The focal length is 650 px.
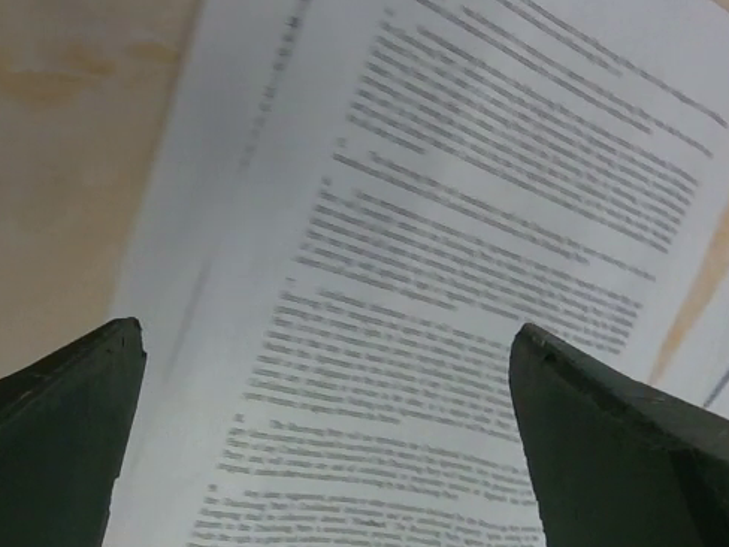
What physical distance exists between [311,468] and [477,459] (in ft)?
0.240

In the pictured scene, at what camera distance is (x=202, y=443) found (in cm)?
21.2

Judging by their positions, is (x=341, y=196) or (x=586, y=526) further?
(x=341, y=196)

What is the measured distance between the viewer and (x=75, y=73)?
0.545ft

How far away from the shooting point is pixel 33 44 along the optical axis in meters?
0.160

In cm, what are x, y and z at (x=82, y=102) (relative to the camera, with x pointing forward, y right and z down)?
(16.9, -7.6, -4.6)

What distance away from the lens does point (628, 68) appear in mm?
248

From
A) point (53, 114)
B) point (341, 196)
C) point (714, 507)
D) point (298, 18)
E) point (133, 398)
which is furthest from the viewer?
point (341, 196)

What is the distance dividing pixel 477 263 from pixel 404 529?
0.365ft

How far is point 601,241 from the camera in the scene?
265 mm

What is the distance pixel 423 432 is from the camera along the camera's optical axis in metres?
0.253

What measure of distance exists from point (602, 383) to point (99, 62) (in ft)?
0.479

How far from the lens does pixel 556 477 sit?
122mm

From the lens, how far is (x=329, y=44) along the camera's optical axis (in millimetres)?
194

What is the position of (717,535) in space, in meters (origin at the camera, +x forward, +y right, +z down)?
(0.074, 0.039, 0.029)

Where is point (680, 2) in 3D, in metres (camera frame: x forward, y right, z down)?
(0.251, 0.120, -0.104)

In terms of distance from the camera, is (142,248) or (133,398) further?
(142,248)

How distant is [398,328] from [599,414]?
5.23 inches

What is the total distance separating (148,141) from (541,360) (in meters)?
0.121

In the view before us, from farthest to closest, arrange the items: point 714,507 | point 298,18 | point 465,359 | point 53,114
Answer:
point 465,359 → point 298,18 → point 53,114 → point 714,507

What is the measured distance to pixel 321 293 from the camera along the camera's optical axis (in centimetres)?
21.6

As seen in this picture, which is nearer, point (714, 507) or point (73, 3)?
point (714, 507)

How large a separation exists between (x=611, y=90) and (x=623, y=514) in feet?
0.628
